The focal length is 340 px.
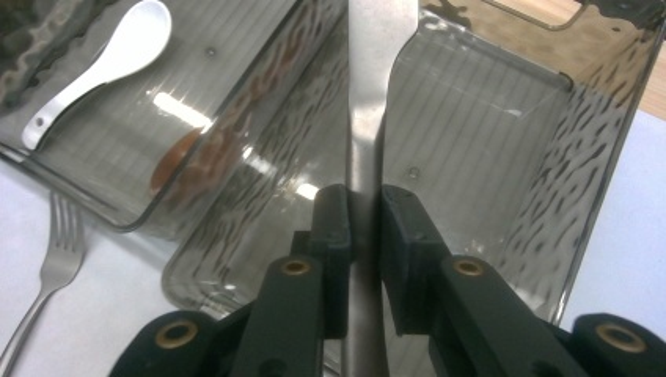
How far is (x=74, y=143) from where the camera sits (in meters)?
0.24

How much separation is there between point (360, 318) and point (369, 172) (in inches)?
1.51

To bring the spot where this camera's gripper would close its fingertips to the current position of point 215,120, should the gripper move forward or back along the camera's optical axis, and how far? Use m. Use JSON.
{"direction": "forward", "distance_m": 0.051}

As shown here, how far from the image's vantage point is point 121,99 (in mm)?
249

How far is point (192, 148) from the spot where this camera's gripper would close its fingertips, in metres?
0.09

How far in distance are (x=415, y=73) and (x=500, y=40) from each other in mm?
70

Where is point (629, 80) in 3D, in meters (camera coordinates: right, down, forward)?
(0.160, -0.058, 0.183)

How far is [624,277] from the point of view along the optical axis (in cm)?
22.2

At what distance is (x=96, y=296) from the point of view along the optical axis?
0.21 m

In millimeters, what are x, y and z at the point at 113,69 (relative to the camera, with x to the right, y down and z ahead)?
(-156, -85, 241)

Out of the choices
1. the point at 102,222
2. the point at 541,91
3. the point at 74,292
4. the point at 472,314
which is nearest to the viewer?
the point at 472,314

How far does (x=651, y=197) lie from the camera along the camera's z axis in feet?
0.78

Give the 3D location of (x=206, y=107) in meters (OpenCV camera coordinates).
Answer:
(-0.092, -0.059, 0.248)

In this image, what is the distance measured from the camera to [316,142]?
0.24m

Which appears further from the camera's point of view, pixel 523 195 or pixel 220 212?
pixel 523 195

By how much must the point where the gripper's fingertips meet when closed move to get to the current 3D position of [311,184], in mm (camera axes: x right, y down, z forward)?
(-23, -9, 119)

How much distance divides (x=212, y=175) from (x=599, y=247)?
253 millimetres

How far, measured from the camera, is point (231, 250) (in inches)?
8.06

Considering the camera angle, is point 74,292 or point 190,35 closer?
point 74,292

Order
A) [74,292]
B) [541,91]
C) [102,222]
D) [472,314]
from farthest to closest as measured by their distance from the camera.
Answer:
[541,91], [74,292], [102,222], [472,314]

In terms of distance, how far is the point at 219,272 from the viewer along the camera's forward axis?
201 millimetres

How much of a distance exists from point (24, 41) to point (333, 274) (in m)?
0.28

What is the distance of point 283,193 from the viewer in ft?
0.75

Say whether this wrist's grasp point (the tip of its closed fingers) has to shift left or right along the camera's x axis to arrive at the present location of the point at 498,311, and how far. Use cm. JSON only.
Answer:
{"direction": "right", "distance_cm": 1.8}

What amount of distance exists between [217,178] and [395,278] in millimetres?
147

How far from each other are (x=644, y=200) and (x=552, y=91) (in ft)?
0.32
